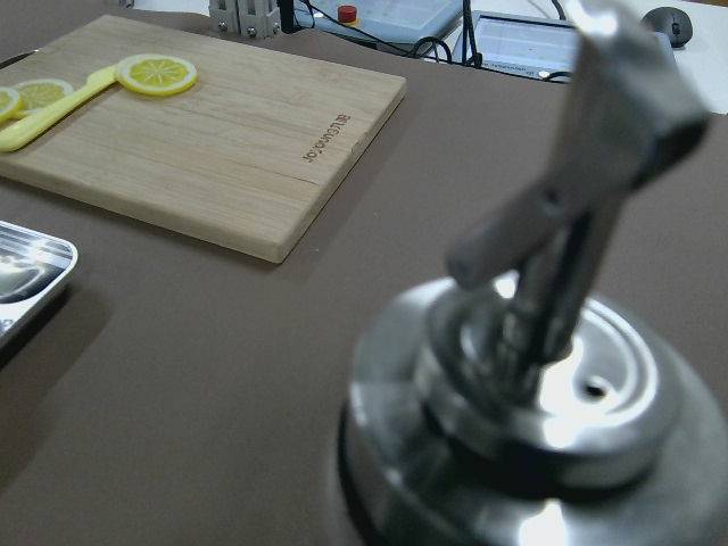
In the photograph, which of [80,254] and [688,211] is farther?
[688,211]

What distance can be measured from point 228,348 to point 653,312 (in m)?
0.24

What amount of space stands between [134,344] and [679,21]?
919mm

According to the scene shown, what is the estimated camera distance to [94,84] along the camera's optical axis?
420 millimetres

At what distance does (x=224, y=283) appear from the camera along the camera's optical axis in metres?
0.30

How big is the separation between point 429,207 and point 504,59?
44.2cm

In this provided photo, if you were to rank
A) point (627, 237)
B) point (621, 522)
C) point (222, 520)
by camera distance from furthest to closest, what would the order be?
1. point (627, 237)
2. point (222, 520)
3. point (621, 522)

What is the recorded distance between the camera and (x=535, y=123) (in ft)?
1.46

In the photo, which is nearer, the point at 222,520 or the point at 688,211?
the point at 222,520

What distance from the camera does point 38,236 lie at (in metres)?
0.30

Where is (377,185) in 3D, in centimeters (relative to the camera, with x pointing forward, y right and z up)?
(37.6, 0.8, 6.1)

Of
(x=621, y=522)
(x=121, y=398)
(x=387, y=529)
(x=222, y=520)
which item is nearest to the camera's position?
(x=621, y=522)

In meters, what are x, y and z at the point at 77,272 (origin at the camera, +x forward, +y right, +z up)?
(0.308, -0.168, -0.001)

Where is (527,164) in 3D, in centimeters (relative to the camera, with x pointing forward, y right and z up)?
(40.0, 12.3, 8.1)

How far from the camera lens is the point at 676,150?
123 millimetres

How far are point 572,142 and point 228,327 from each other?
205 mm

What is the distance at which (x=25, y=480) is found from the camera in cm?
22.2

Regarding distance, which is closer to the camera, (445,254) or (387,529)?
(387,529)

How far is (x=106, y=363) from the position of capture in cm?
26.5

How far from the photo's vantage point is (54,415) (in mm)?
244

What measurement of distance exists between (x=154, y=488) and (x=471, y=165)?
0.30 meters

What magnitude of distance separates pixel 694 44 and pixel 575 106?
0.89 m

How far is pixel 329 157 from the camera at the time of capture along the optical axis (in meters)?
0.37
